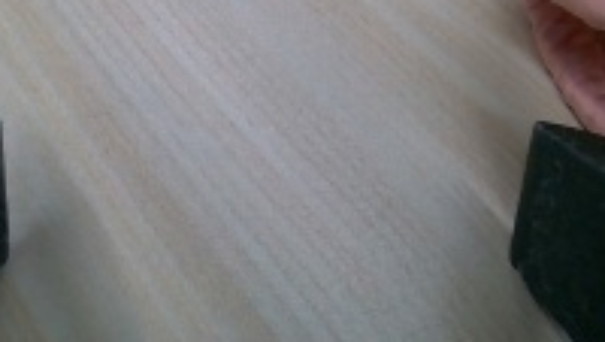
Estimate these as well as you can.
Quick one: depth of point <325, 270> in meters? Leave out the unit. 0.104
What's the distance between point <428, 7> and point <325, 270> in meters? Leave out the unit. 0.056
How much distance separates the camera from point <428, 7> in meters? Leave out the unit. 0.128
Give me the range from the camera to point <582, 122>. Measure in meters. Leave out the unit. 0.121
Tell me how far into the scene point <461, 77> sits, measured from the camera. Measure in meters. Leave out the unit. 0.122
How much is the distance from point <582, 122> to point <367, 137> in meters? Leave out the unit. 0.037
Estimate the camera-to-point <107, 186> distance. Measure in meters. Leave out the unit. 0.104
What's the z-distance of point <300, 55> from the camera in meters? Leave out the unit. 0.119
